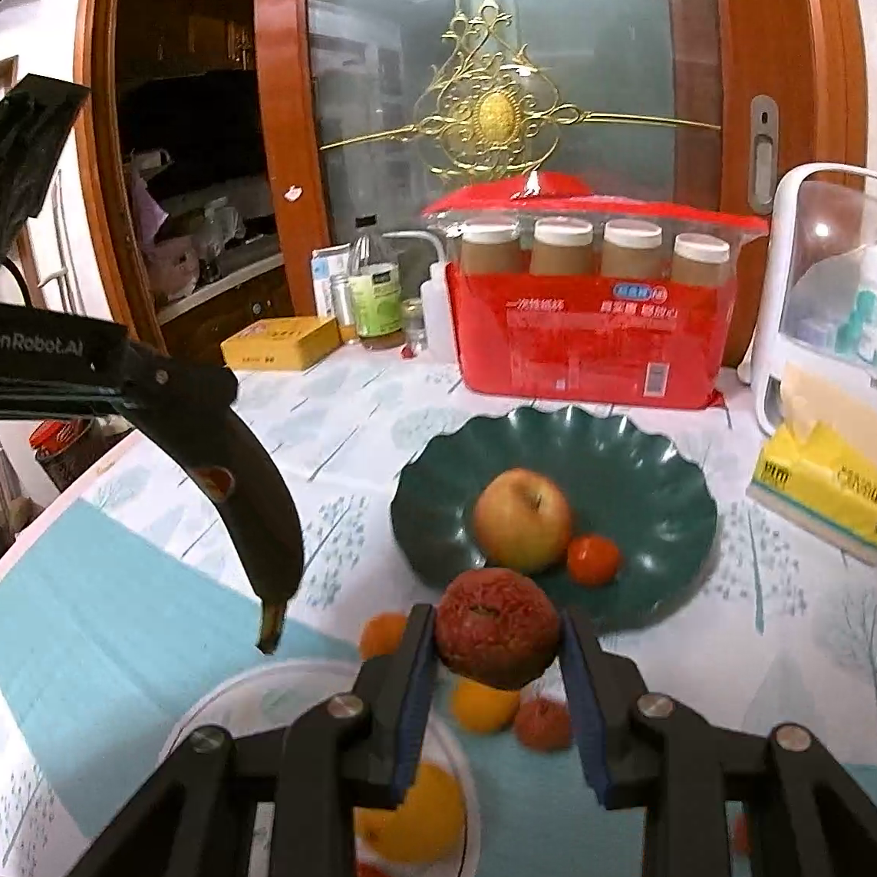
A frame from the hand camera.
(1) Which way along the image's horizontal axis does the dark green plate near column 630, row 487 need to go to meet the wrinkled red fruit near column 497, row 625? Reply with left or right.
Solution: Left
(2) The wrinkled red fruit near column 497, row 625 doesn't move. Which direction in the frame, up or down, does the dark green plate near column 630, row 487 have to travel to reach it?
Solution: Down
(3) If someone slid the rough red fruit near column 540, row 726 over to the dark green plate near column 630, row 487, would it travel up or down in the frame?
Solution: Up
